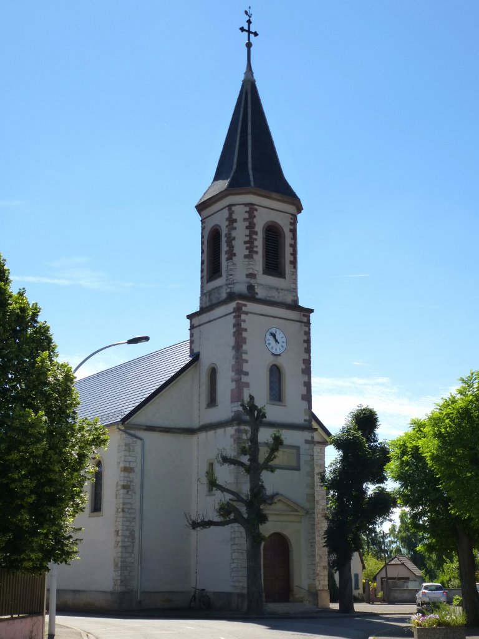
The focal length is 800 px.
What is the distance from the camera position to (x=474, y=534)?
24328 mm

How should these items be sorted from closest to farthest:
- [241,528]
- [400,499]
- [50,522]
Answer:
[50,522] < [400,499] < [241,528]

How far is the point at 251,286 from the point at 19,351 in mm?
17579

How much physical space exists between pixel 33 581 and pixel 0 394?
15.6 feet

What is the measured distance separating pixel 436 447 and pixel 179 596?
50.6 feet

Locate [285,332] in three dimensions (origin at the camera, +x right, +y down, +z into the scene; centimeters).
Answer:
(204, 59, 3525)

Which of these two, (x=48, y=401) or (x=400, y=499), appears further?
(x=400, y=499)

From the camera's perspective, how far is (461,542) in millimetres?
24250

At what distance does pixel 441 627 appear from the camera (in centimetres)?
1862

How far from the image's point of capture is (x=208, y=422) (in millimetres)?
34344

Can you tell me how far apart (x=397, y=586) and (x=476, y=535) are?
1759 inches

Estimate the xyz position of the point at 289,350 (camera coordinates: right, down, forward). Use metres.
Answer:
(2.20, 1.36, 35.25)

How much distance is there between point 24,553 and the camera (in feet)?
54.4

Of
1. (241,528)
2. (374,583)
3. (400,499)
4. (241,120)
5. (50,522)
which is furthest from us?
(374,583)

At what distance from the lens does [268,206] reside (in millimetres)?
36156

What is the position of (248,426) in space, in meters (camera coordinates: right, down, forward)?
(0.37, 4.33, 32.53)

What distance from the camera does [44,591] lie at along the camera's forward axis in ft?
63.7

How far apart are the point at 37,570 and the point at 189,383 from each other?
60.6 feet

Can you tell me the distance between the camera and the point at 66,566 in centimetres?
3619

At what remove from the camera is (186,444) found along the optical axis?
3491 centimetres

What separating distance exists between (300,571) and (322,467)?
765cm

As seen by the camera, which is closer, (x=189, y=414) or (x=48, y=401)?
(x=48, y=401)
